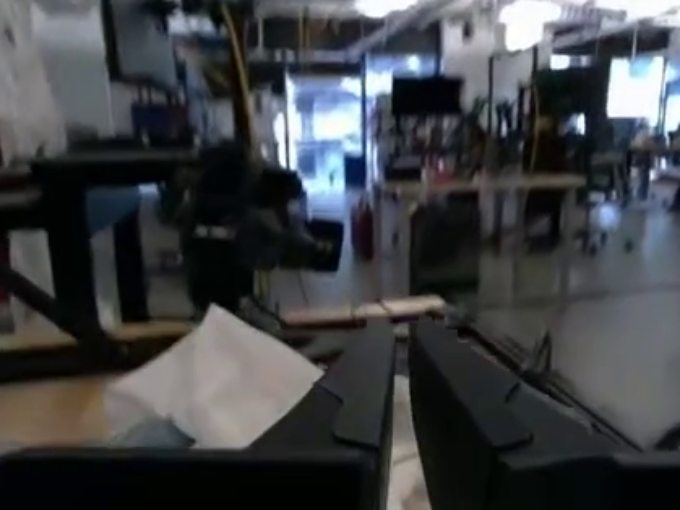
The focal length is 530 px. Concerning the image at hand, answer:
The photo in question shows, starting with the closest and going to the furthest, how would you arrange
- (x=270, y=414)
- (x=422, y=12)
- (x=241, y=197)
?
(x=270, y=414), (x=241, y=197), (x=422, y=12)

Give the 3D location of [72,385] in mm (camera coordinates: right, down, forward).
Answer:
(-329, 160, 649)

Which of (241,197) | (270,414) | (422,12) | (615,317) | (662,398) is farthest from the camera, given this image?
(422,12)

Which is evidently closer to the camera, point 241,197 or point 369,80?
point 241,197

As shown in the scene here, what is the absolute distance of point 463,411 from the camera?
6.7 cm

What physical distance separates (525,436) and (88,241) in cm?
110.7

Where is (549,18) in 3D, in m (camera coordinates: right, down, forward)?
(1.807, -2.039, 4.485)

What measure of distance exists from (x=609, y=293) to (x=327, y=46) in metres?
3.021

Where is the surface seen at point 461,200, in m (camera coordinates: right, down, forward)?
(0.847, -0.379, 3.666)

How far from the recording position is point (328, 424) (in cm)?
6.3

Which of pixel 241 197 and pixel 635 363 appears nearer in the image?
pixel 241 197

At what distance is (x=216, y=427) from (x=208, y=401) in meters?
0.022

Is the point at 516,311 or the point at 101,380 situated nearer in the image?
the point at 101,380

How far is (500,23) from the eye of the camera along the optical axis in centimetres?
451.6

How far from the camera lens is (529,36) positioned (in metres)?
4.533

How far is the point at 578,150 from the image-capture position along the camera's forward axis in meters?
3.602

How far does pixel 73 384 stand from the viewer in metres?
0.653

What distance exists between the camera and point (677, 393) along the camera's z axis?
6.845 feet

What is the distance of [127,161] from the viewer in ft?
3.444

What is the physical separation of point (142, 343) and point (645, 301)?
3196mm

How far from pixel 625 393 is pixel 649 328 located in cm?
79.4

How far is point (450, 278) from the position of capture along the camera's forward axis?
3.738 meters

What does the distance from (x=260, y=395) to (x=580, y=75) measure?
3.778 m
